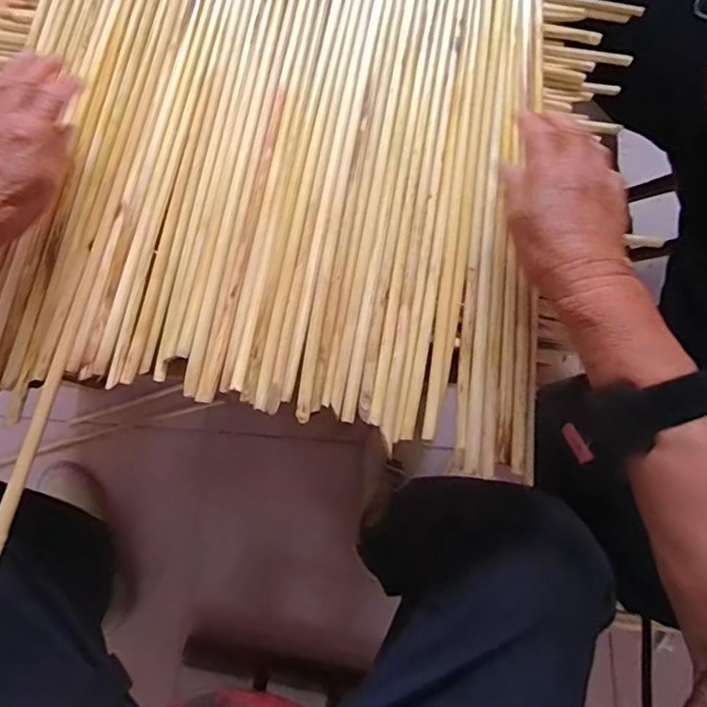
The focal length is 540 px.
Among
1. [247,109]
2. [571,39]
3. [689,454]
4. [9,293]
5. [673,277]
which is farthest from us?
[673,277]

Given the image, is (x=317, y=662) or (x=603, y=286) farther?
(x=317, y=662)

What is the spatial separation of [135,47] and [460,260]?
335 millimetres

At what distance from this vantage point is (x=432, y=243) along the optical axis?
417 mm

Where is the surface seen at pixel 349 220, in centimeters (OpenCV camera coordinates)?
(-0.4, -10.7, 41.3)

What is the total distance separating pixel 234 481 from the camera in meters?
0.820

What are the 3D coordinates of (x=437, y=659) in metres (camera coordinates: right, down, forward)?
(0.059, 0.217, 0.439)

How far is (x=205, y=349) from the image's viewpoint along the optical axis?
0.391 m

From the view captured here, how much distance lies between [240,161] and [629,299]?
29.6cm

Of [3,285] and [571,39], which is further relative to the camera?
[571,39]

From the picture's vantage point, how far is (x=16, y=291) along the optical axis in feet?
1.252

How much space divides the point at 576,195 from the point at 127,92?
0.360 metres

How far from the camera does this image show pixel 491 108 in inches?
17.00

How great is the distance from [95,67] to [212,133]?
0.391 feet

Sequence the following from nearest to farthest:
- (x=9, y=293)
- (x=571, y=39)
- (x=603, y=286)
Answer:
1. (x=603, y=286)
2. (x=9, y=293)
3. (x=571, y=39)

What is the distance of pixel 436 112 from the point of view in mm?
434

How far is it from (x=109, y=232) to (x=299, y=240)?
0.147 metres

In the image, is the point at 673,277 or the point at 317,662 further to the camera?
the point at 317,662

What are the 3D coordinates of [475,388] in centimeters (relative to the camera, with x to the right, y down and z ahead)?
(8.8, 2.1, 41.1)

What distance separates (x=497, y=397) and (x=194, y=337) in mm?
225

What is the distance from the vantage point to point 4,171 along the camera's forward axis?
0.309 metres

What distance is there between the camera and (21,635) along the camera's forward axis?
43.0 cm

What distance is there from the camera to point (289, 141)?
1.371 feet
